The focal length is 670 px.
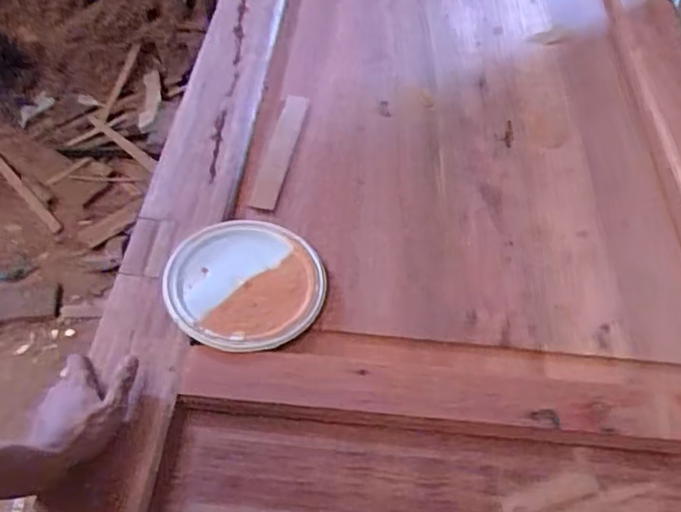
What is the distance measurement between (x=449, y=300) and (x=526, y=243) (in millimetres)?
146

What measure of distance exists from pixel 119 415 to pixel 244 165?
0.403m

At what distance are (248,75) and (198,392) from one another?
0.554 metres

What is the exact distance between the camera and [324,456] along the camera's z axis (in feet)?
2.134

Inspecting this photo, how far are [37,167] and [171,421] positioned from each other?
182.1 centimetres

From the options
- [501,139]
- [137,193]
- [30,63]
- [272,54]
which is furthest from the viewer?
[30,63]

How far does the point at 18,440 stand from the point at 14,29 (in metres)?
2.374

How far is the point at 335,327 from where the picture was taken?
751mm

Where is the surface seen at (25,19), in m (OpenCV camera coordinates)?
(-1.182, -0.887, 2.500)

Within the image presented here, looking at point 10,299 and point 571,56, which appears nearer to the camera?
point 571,56

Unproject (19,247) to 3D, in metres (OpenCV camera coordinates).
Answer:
(-0.942, -0.025, 1.956)

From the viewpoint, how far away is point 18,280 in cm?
185.1

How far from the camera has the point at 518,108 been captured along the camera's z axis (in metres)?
1.036

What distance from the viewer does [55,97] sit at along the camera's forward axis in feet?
7.925

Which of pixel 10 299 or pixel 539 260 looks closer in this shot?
pixel 539 260

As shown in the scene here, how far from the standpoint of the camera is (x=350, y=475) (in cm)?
63.9

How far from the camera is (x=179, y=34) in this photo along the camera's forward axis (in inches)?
101.79

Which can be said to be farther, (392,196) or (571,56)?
(571,56)

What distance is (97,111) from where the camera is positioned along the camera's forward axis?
2322 mm

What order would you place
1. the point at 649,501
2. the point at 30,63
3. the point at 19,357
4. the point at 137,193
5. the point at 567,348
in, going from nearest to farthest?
the point at 649,501 → the point at 567,348 → the point at 19,357 → the point at 137,193 → the point at 30,63

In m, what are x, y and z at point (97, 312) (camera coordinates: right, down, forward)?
(-0.673, 0.156, 1.846)

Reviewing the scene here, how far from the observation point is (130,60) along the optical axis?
7.741 ft

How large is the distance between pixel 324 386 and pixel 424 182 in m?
0.347
